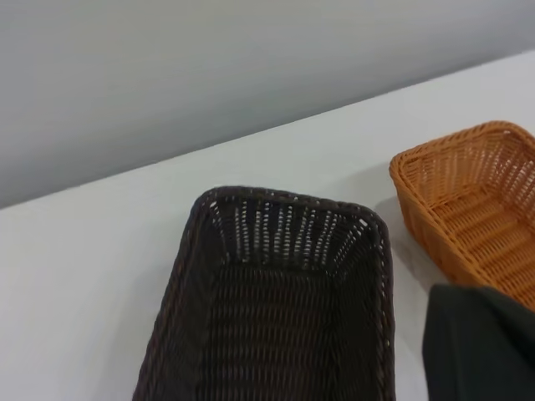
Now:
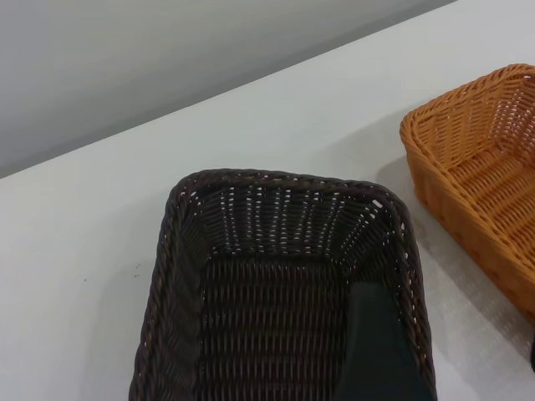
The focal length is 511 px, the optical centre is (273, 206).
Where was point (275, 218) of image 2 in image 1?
[279, 231]
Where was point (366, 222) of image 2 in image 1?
[354, 238]
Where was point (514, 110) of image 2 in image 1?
[497, 160]
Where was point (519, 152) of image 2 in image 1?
[501, 196]
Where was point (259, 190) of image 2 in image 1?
[267, 206]
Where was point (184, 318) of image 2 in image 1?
[197, 303]
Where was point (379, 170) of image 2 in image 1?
[376, 204]
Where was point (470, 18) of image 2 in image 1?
[470, 83]
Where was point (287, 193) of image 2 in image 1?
[290, 209]
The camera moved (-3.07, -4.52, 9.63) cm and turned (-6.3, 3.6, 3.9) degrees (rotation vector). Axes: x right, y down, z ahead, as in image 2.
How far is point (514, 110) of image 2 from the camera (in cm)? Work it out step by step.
Same point in image 1: (497, 160)
Lens distortion: small
With the camera's turn undone = (497, 160) rotated by (6.3, -3.6, -3.9) degrees = (458, 90)
Shift in x = 458 - 514 = -56 px
Pixels from centre = 458 - 273 = 185 px
Depth = (focal length * move right - pixels from centre * move ahead) / shift = (511 * (-3.07) - 185 * 9.63) / (-56) = (-1568.77 - 1781.55) / (-56) = -3350.32 / (-56) = 59.8 cm
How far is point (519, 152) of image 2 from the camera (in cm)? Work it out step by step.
Same point in image 1: (501, 196)
Lens distortion: small
With the camera's turn undone = (501, 196) rotated by (6.3, -3.6, -3.9) degrees = (462, 126)
Shift in x = 462 - 519 = -57 px
Pixels from centre = 462 - 273 = 189 px
Depth = (focal length * move right - pixels from centre * move ahead) / shift = (511 * (-3.07) - 189 * 9.63) / (-57) = (-1568.77 - 1820.07) / (-57) = -3388.84 / (-57) = 59.5 cm
